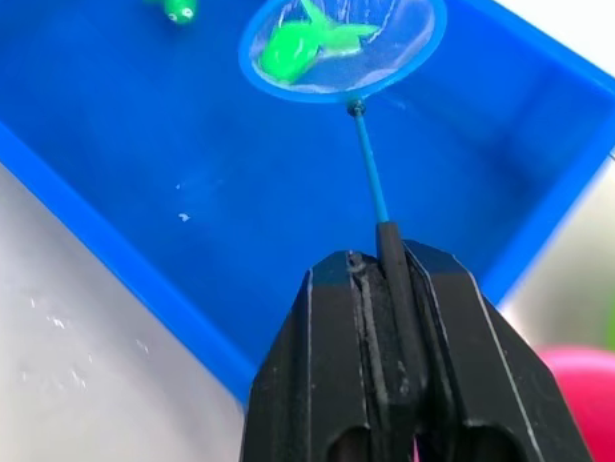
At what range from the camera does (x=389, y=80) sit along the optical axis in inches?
7.32

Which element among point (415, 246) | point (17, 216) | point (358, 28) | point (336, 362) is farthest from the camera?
point (17, 216)

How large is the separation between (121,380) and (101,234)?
0.300 feet

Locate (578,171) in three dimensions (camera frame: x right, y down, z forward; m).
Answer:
(0.105, -0.023, 0.195)

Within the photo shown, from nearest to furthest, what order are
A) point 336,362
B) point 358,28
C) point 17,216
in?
point 336,362 < point 358,28 < point 17,216

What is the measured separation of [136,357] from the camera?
236 mm

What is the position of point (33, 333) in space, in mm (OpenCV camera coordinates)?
(-123, 46, 239)

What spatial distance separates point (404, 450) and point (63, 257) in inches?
9.14

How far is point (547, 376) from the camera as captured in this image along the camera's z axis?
5.9cm

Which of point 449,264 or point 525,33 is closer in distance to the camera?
point 449,264

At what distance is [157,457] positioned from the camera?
21.8cm

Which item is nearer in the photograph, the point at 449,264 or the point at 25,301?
the point at 449,264

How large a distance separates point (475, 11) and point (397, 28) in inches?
2.36

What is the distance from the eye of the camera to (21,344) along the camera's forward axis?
237 millimetres

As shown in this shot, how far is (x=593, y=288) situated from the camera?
0.245m

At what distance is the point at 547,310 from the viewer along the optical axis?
0.238m

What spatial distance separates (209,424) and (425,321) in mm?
182

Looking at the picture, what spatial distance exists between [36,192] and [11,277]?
9.6 cm

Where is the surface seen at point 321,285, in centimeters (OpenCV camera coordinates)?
(0.2, 0.8, 7.2)

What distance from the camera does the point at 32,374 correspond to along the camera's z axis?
23.1 centimetres

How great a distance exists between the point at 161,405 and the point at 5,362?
2.83 inches

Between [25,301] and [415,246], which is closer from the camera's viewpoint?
[415,246]

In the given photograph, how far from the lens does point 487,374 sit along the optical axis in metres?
0.058
